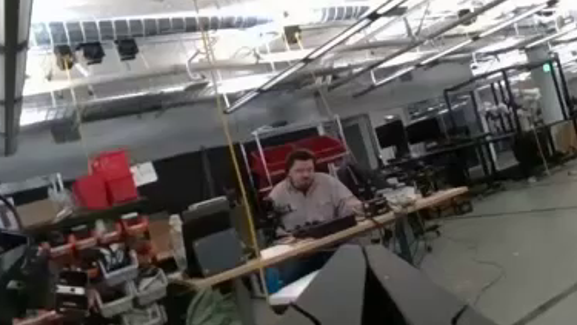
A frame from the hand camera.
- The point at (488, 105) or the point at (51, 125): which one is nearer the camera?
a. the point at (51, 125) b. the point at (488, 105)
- a.
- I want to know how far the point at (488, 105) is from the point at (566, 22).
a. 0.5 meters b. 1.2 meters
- b.
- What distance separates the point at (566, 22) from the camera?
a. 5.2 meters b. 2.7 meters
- a.
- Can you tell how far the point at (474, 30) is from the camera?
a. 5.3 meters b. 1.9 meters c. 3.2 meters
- a.
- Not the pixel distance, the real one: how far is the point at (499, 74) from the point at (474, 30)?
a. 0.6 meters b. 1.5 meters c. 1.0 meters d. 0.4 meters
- a.
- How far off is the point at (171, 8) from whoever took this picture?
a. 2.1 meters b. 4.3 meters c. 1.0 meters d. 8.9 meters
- b.
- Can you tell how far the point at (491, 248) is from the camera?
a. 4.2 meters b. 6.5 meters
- a.
